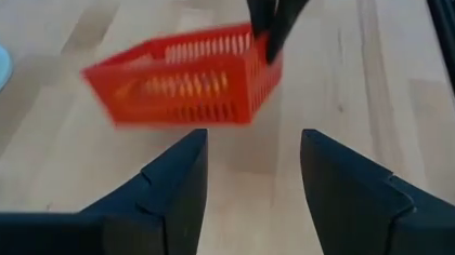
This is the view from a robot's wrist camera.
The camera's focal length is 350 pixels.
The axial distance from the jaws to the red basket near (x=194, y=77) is 14cm.
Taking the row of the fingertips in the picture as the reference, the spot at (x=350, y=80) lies above it.
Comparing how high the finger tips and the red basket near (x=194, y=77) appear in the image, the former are lower.
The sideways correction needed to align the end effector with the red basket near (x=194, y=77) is 3cm left.
